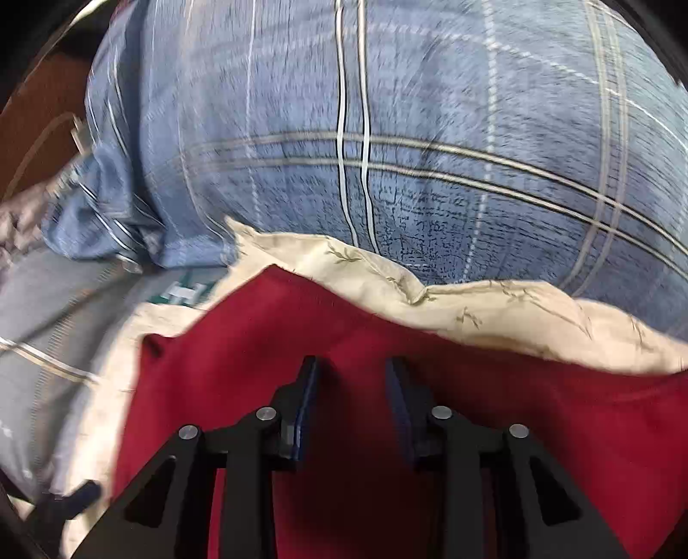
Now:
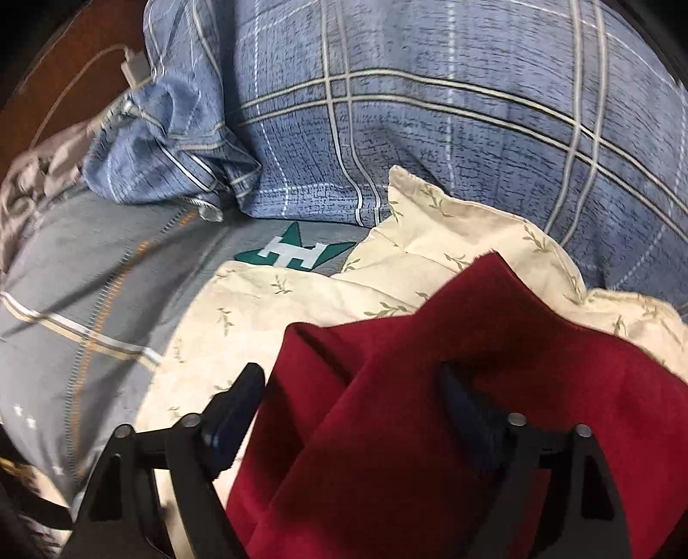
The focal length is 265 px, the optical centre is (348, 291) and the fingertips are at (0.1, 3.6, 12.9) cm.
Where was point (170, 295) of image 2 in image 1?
[104, 331]
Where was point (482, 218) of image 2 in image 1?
[291, 244]
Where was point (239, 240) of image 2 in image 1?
[153, 286]
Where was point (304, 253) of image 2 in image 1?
[189, 293]
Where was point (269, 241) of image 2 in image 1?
[169, 285]
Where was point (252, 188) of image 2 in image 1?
[159, 244]
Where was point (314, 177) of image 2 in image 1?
[194, 231]
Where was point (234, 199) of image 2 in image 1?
[148, 254]
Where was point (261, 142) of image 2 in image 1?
[160, 206]
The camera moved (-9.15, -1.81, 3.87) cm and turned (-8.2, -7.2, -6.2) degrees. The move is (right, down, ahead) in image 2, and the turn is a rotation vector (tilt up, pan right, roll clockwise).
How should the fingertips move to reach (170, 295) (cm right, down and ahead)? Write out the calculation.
Match in image 1: (104, 331)
Lens distortion: too large to triangulate
Estimated depth ≈ 19.2 cm
Right of the camera ≈ -15.5 cm
Down from the camera ≈ 0.3 cm
Offset = (right, down, depth) - fingertips = (-15.5, 0.3, 19.2) - (0.1, 3.6, 12.9) = (-15.6, -3.3, 6.3) cm
Is that point where the fingertips would close? no
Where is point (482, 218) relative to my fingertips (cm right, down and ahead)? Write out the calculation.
Match in image 1: (291, 244)
Lens distortion: too large to triangulate
Estimated depth ≈ 13.6 cm
Right of the camera ≈ 7.8 cm
Down from the camera ≈ -4.3 cm
Offset = (right, down, depth) - fingertips = (7.8, -4.3, 13.6) - (0.1, 3.6, 12.9) = (7.7, -7.9, 0.7) cm
Is that point where the fingertips would close? no
